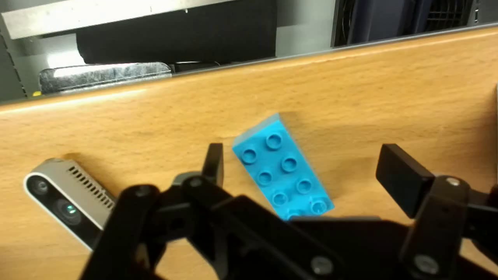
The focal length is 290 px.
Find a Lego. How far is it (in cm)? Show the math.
Location: (282, 171)
Edges: (259, 188), (305, 159)
Size in the image = sqrt((305 - 259)**2 + (188 - 159)**2) = 54 px
Real size ~ 3.4 cm
Distance = focal length * real size / size in the image = 290 * 3.4 / 54 = 18.3 cm
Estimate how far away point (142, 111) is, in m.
0.185
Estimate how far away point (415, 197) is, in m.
0.129
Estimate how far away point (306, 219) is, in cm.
9.4
